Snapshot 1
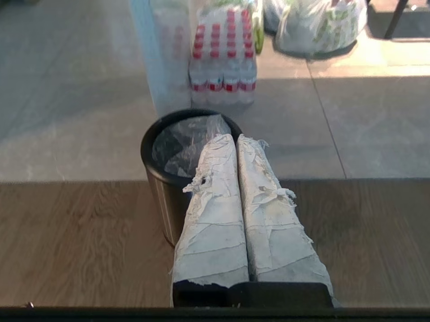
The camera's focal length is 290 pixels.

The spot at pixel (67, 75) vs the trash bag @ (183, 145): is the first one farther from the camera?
yes
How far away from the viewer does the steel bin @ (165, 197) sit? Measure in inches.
22.5 inches
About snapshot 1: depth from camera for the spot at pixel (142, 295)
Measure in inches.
28.0 inches
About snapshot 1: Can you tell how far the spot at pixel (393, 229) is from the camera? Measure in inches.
32.0 inches
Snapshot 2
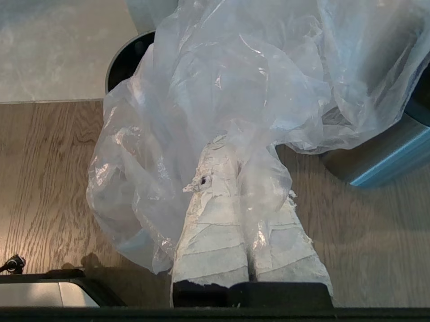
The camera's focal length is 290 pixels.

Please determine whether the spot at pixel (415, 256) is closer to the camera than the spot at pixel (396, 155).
no
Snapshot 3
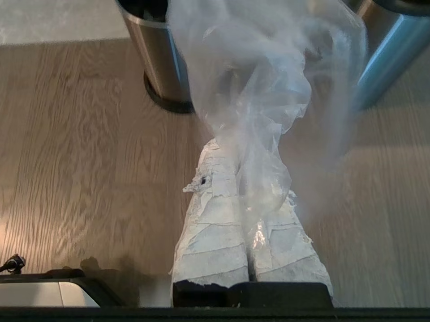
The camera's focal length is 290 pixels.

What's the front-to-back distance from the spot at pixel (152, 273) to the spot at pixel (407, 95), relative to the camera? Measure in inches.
5.0 inches
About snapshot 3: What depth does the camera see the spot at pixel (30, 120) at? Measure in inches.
30.8 inches
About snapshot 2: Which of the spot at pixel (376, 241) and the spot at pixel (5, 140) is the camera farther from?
the spot at pixel (5, 140)
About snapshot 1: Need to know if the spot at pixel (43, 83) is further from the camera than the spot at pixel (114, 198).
yes
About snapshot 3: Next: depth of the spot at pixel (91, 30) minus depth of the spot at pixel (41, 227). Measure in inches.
7.0 inches
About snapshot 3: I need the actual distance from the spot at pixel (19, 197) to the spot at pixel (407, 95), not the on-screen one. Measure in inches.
41.2 inches
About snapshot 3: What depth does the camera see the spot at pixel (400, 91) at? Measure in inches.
30.7 inches
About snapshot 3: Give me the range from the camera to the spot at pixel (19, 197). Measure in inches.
28.3 inches
